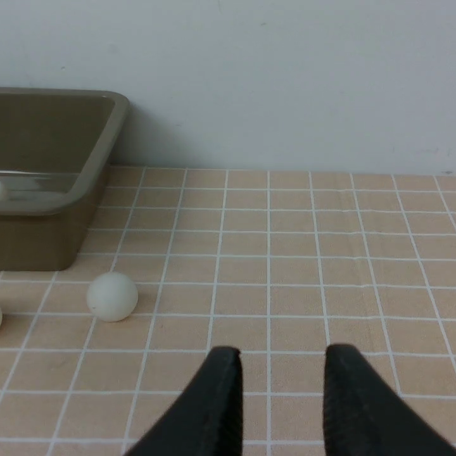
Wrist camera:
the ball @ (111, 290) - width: 39 mm
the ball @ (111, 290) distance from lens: 459 mm
